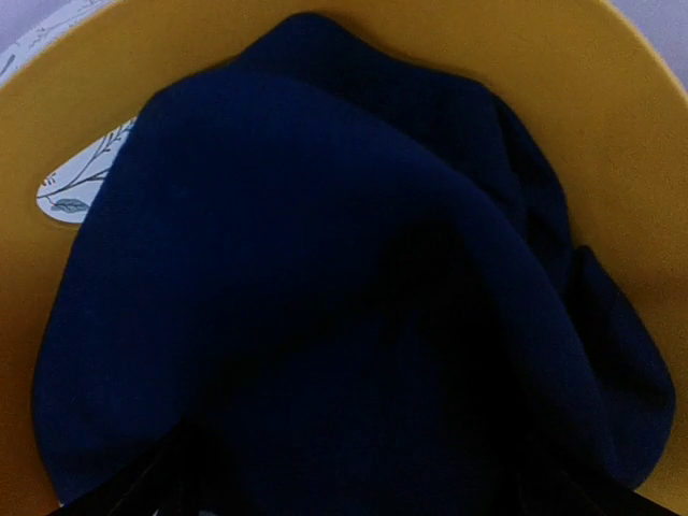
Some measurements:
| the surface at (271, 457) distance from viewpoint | 7.5 cm |
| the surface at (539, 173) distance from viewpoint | 10.2 cm |
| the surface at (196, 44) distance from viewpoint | 7.7 cm |
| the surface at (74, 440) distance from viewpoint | 6.7 cm |
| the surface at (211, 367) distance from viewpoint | 7.9 cm |
